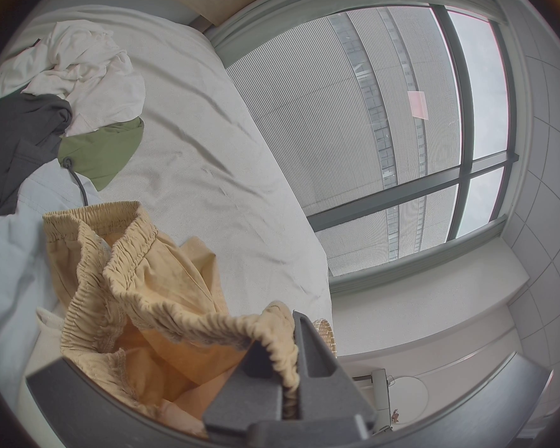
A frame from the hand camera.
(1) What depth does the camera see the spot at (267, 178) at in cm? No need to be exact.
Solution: 76 centimetres
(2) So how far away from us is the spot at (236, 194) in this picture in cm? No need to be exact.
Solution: 47 centimetres
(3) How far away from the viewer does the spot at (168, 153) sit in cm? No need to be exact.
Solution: 28 centimetres
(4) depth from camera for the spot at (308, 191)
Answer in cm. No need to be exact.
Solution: 140 centimetres
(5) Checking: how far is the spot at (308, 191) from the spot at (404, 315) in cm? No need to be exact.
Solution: 172 centimetres
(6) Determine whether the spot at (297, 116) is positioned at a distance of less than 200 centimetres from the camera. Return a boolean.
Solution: true
